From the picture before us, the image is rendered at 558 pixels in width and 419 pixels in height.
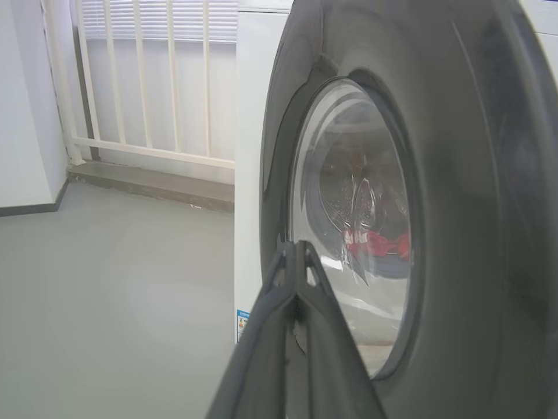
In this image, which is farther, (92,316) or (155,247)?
(155,247)

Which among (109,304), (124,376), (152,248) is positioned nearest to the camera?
(124,376)

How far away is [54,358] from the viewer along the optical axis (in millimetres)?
600

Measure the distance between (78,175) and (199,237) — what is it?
851 millimetres

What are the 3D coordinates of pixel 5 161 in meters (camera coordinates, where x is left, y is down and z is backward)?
(1.042, -0.183, -1.103)

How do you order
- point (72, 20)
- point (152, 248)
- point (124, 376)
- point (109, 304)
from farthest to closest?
point (72, 20) > point (152, 248) > point (109, 304) > point (124, 376)

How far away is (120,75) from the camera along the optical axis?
4.689ft

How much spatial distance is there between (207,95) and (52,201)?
0.81 meters

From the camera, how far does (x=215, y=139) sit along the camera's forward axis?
1416 mm

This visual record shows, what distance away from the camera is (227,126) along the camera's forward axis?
1.37 meters

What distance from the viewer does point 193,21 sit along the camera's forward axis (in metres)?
1.26

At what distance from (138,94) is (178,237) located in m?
0.80

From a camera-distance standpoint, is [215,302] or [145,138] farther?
[145,138]

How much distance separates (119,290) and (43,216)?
2.119 feet

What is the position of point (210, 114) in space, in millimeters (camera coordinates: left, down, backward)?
(320, -446, -1379)

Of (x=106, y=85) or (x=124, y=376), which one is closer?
(x=124, y=376)

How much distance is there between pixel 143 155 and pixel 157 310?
3.505 feet

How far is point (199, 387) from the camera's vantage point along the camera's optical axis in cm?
58.5

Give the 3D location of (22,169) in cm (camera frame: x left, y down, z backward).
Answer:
(100.1, -15.6, -113.6)

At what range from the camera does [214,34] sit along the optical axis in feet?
4.11

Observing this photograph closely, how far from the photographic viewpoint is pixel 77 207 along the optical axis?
127.0cm

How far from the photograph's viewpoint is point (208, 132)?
4.592ft

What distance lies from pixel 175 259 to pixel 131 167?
2.895 feet
